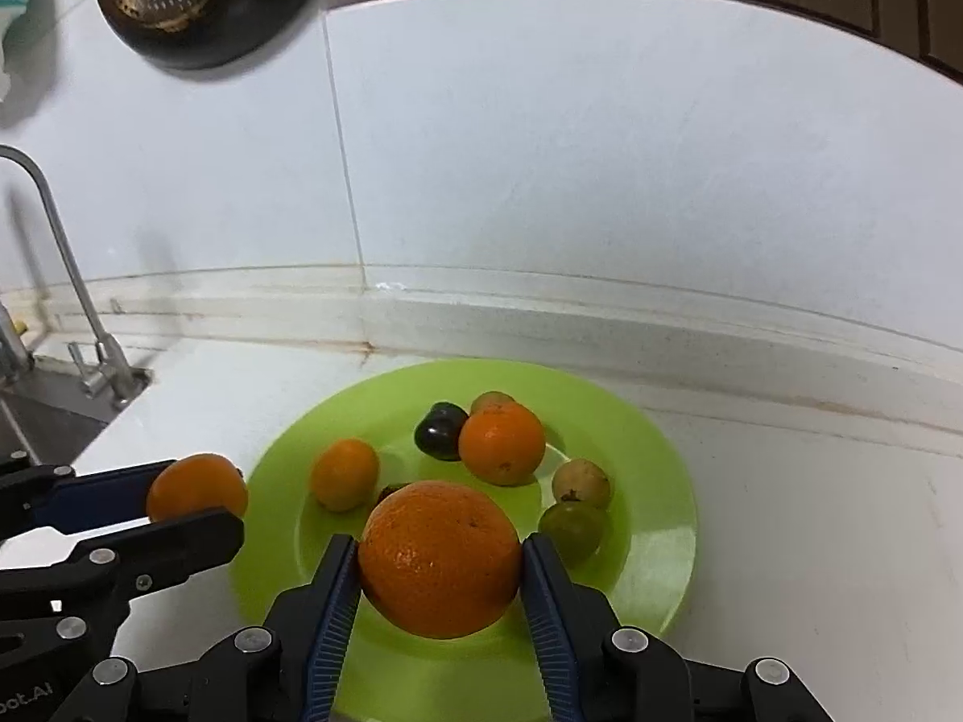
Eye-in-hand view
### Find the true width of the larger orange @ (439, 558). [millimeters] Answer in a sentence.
The real-world width of the larger orange @ (439, 558) is close to 38 mm.

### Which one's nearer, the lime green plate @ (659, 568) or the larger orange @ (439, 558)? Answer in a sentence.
For the lime green plate @ (659, 568) versus the larger orange @ (439, 558), closer to the camera is the larger orange.

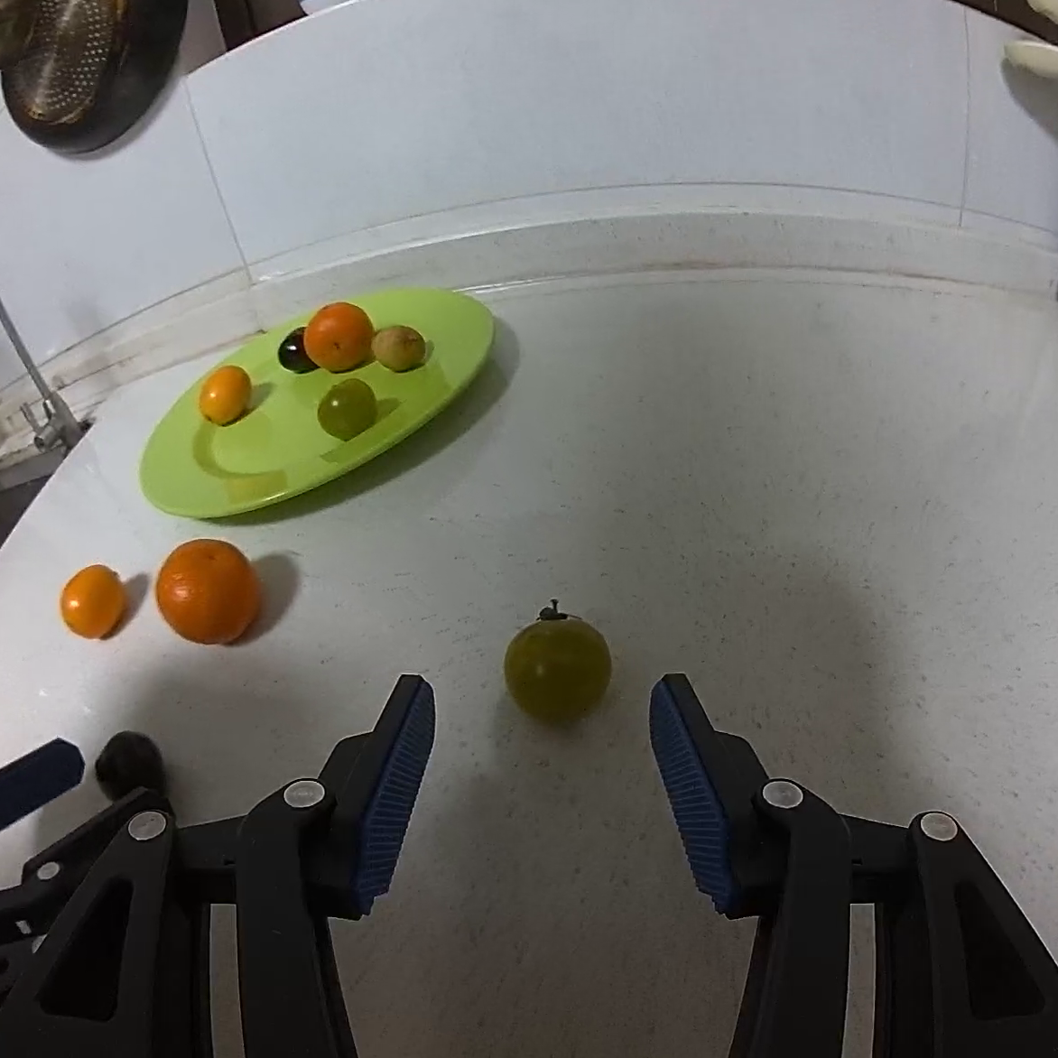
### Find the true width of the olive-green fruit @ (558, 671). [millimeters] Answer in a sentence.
The real-world width of the olive-green fruit @ (558, 671) is close to 28 mm.

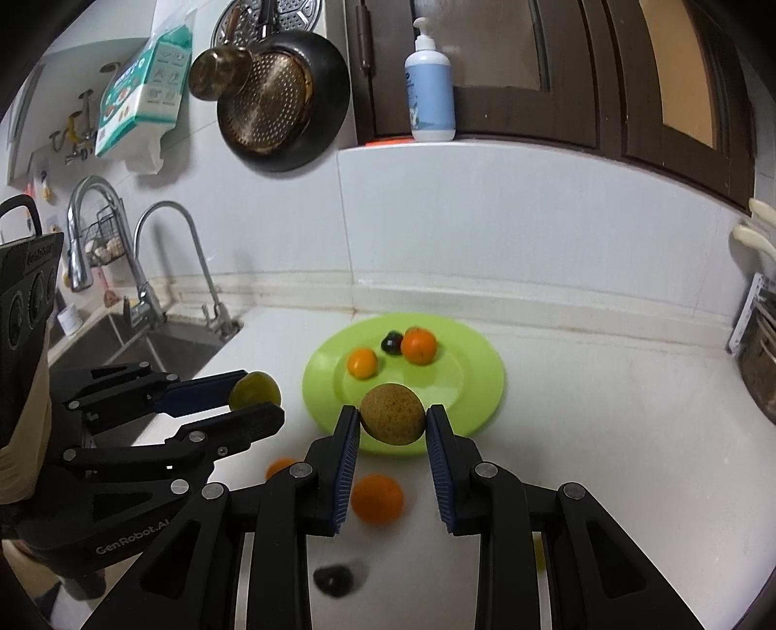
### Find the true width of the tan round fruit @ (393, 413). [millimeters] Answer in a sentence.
The real-world width of the tan round fruit @ (393, 413) is close to 25 mm.

